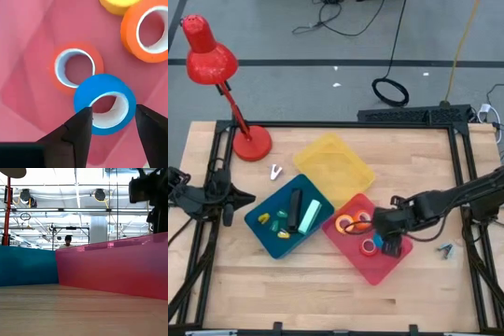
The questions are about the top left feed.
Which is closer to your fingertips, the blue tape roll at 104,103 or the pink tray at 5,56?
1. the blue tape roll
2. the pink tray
1
